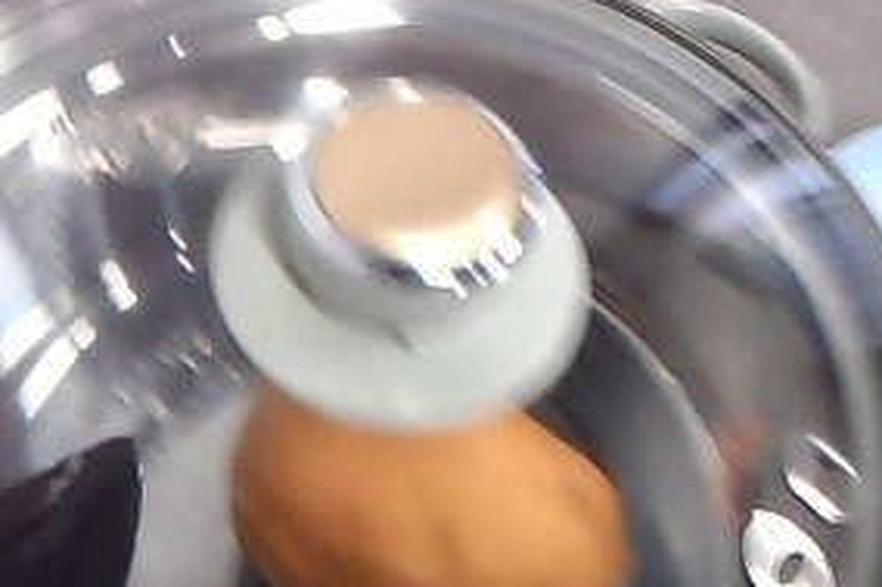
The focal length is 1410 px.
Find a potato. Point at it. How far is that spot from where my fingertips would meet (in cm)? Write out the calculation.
Where the fingertips would meet: pixel (618, 475), depth ≈ 13.3 cm
Potato: pixel (427, 532), depth ≈ 31.0 cm
Ahead = object depth − fingertip depth = 31.0 − 13.3 = 17.7 cm
Right of the fingertips ≈ -4.2 cm
Down from the fingertips ≈ 4.8 cm
Distance = √(ahead² + right² + down²) = √(17.7² + (-4.2)² + 4.8²) = 18.8 cm
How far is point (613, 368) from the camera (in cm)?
39.9
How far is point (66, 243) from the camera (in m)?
0.328
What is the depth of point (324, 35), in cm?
36.0
